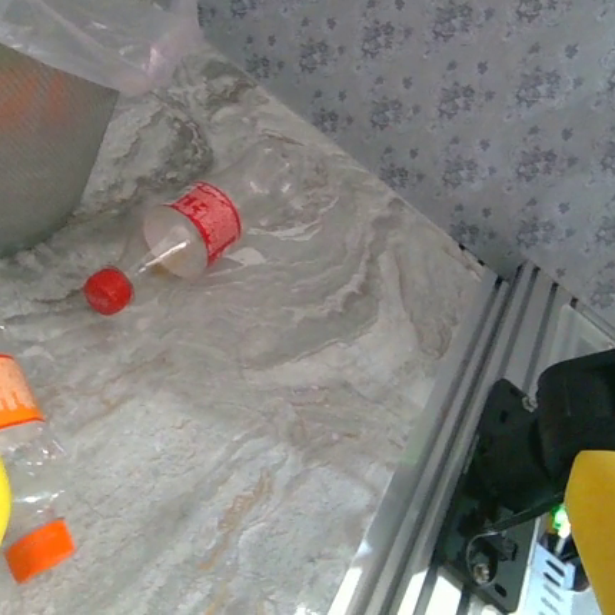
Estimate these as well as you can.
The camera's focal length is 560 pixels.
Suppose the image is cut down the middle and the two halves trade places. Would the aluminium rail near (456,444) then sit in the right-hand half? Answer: no
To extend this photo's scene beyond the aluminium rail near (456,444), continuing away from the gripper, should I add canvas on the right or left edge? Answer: right
